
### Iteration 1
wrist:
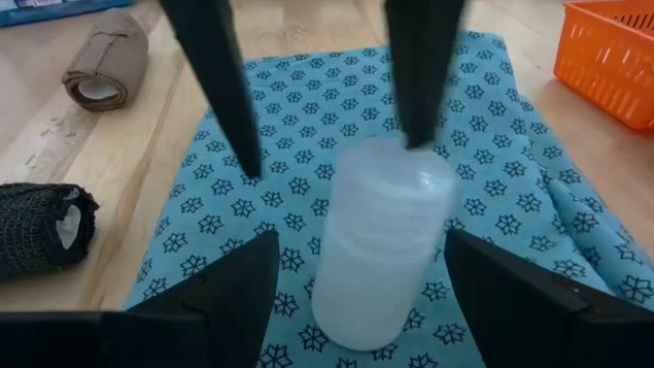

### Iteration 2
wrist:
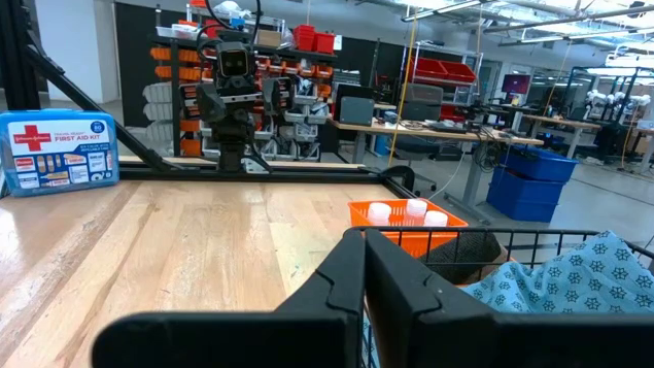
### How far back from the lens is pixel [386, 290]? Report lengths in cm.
7.5 cm.

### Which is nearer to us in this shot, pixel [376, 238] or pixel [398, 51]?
Pixel [376, 238].

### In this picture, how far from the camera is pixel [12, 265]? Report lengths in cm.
36.5 cm.

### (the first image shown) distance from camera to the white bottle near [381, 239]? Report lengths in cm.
8.2 cm.

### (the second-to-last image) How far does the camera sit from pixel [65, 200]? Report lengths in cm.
13.7 cm.

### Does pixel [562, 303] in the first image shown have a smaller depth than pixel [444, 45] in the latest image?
Yes.

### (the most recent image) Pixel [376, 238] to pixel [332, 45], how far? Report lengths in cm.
232.3 cm.

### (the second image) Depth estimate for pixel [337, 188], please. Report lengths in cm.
73.5 cm.

